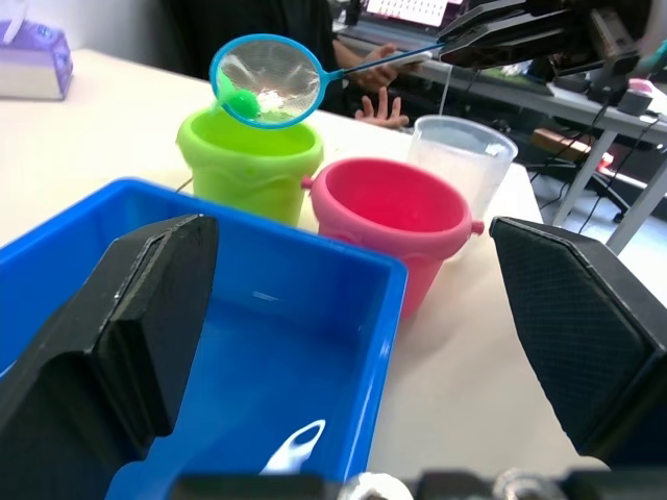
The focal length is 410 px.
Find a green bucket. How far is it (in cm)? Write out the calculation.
Pixel: (248, 169)
Endpoints: (177, 138), (304, 176)
Apparent size = sqrt((304 - 177)^2 + (176 - 138)^2) = 133 px
Actual size: about 9.3 cm
Depth = focal length * actual size / apparent size = 410 * 9.3 / 133 = 28.7 cm
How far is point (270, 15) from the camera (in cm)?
90.1
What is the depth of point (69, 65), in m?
0.619
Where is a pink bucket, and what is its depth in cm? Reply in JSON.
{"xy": [388, 207], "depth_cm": 34.0}
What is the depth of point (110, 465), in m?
0.063
